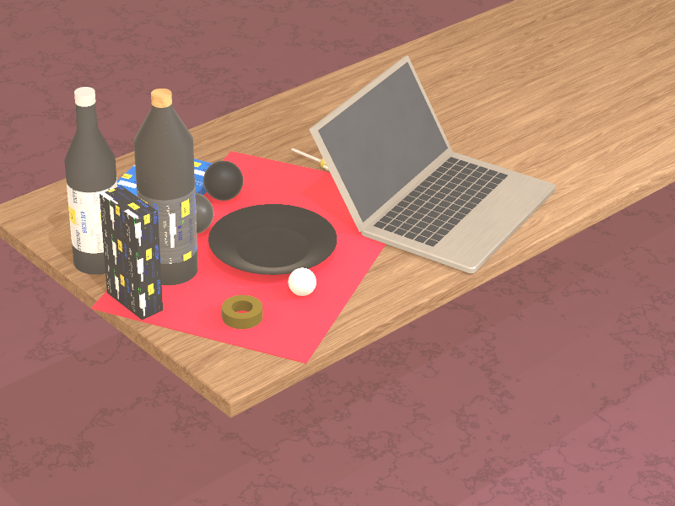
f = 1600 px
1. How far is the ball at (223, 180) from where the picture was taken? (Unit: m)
2.63
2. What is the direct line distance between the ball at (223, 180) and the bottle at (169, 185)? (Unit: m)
0.27
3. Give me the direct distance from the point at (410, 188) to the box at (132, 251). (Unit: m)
0.56
